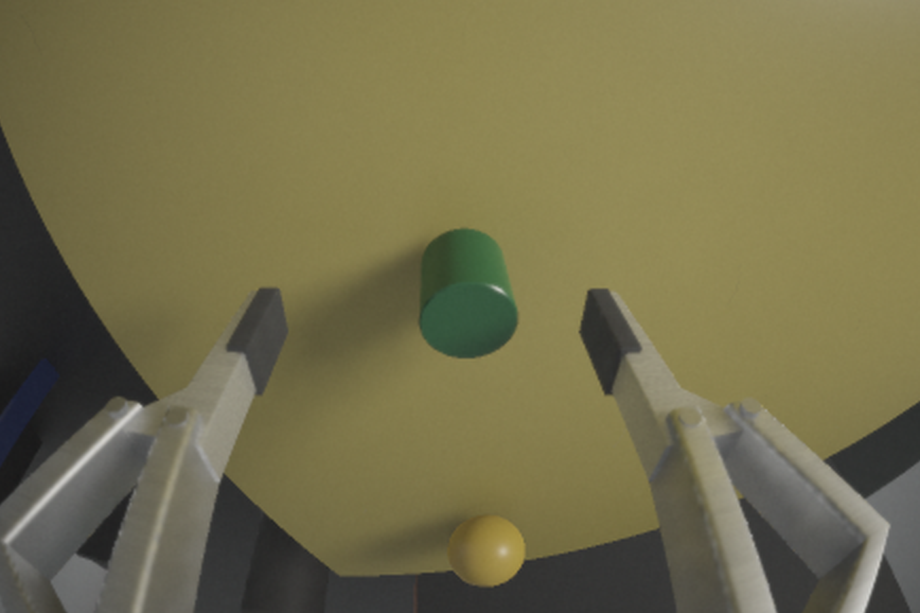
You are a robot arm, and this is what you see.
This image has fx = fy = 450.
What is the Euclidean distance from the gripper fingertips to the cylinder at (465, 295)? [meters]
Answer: 0.010 meters
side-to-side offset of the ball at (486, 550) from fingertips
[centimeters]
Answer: right 2.4 centimeters
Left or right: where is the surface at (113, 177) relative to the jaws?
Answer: left
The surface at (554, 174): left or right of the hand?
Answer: right
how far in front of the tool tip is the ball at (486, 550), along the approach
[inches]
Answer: 0.3 inches
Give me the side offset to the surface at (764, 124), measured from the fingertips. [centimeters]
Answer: right 10.8 centimeters
